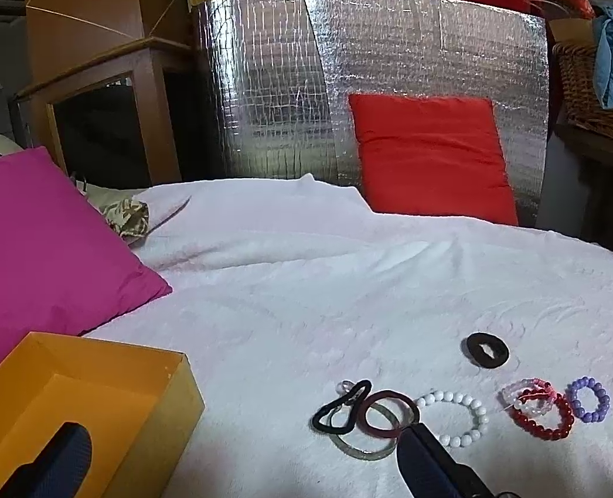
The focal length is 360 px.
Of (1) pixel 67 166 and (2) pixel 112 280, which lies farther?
(1) pixel 67 166

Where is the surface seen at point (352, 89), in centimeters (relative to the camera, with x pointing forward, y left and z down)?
(93.9, -14.2, -45.1)

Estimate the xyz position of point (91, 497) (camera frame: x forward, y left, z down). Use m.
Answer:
(0.181, 0.153, 0.177)

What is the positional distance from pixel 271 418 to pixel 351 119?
887 millimetres

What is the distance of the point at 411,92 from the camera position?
0.92 m

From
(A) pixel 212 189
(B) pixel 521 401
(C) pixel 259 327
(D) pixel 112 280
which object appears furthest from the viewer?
(A) pixel 212 189

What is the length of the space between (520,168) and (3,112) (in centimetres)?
475.6

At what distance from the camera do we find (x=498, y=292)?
0.44 metres

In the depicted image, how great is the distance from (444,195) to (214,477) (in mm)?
760

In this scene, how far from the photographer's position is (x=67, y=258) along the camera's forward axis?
39.1 centimetres

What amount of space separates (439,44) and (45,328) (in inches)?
43.05

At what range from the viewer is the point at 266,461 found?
0.23 meters

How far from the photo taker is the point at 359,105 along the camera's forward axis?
0.92 meters

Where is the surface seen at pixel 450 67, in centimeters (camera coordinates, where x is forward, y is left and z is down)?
(87.3, -42.1, -52.8)

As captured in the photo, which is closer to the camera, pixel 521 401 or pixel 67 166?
pixel 521 401

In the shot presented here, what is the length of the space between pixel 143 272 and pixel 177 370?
0.29 meters

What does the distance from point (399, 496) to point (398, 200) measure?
68.1 centimetres

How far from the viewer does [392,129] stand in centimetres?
88.3

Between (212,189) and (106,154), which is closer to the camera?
(212,189)

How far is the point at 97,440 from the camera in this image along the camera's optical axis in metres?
0.23

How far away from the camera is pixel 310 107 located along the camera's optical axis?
97.4 centimetres

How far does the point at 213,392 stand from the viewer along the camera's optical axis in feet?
0.96

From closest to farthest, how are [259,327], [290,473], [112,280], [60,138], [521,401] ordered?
[290,473], [521,401], [259,327], [112,280], [60,138]
